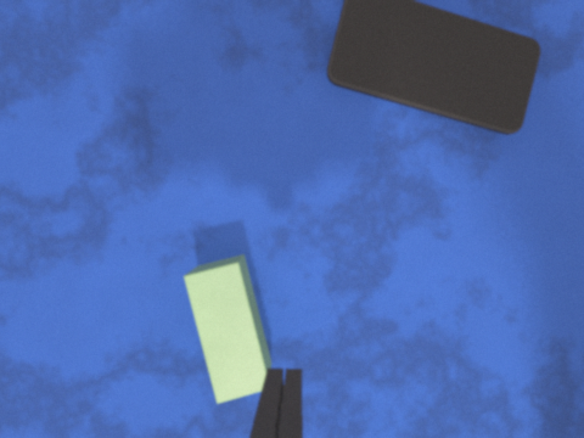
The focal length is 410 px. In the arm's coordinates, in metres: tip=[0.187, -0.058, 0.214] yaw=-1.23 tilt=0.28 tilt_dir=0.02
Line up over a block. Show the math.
Block: pixel (229, 326)
Spot straight below the gripper: (281, 306)
Offset right in the image ≈ -0.033 m
Offset up in the image ≈ -0.002 m
Image right, in the arm's axes = (cos(yaw), sin(yaw)) = (cos(-1.23), sin(-1.23)) = (0.334, -0.942)
Image up, in the arm's axes = (-sin(yaw), cos(yaw)) = (0.942, 0.334)
Move = offset right × image right + offset up × image up = -0.033 × (0.334, -0.942) + (-0.002) × (0.942, 0.334) = (-0.013, 0.030) m
Goal = tip + move = (0.187, -0.058) + (-0.013, 0.030) = (0.174, -0.028) m
Distance to move = √((-0.013)² + 0.030²) = 0.033 m
Lined up before the move (within 0.02 m)? 0.033 ≥ 0.02, so no
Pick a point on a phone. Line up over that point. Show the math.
Phone: pixel (434, 62)
Spot straight below the gripper: (281, 306)
Offset right in the image ≈ 0.104 m
Offset up in the image ≈ 0.179 m
Image right, in the arm's axes = (cos(yaw), sin(yaw)) = (cos(-1.23), sin(-1.23)) = (0.334, -0.942)
Image up, in the arm's axes = (-sin(yaw), cos(yaw)) = (0.942, 0.334)
Move = offset right × image right + offset up × image up = 0.104 × (0.334, -0.942) + 0.179 × (0.942, 0.334) = (0.203, -0.038) m
Goal = tip + move = (0.187, -0.058) + (0.203, -0.038) = (0.390, -0.096) m
Distance to move = √(0.203² + (-0.038)²) = 0.207 m
Lined up before the move (within 0.02 m)? 0.207 ≥ 0.02, so no
